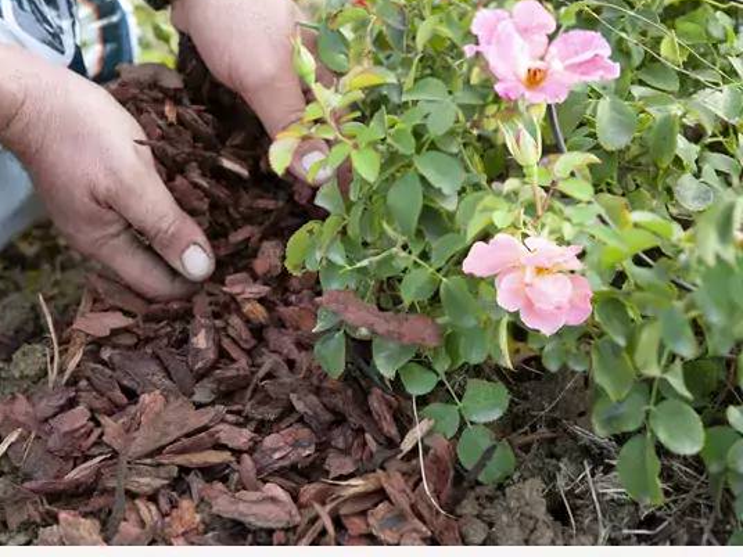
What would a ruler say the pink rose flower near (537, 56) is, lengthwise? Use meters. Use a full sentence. The real-world length of the pink rose flower near (537, 56) comes to approximately 0.070 metres.
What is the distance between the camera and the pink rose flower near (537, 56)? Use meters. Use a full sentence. The distance between the lens and the pink rose flower near (537, 56) is 0.652 metres.
